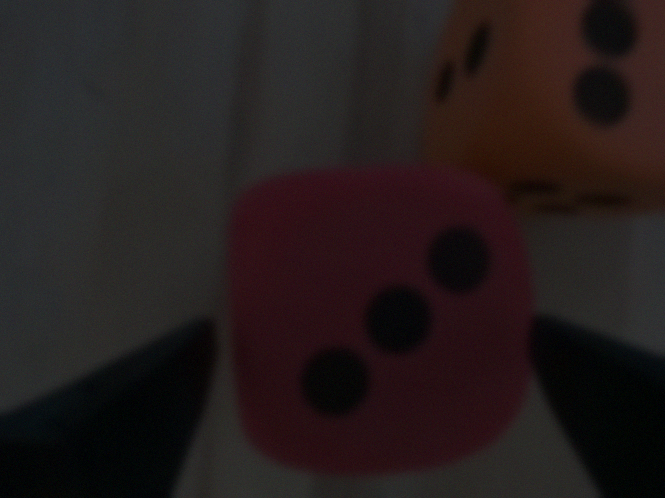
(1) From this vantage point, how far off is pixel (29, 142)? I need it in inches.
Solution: Close to 7.0 inches.
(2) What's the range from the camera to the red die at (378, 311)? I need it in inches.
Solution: Somewhere near 4.5 inches.
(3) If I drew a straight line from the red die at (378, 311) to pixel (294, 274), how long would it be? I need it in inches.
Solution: It's about 0.9 inches.
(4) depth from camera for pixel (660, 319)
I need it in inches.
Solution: Somewhere near 8.5 inches.
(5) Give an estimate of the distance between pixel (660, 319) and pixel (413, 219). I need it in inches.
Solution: roughly 7.0 inches
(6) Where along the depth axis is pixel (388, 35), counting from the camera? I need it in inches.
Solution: Looks like 7.9 inches.
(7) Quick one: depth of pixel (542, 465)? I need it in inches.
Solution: It's 8.0 inches away.
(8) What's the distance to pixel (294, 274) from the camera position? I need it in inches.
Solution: About 4.4 inches from the camera.
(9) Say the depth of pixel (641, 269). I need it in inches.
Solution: Looks like 8.5 inches.
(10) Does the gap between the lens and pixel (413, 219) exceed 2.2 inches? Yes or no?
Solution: yes
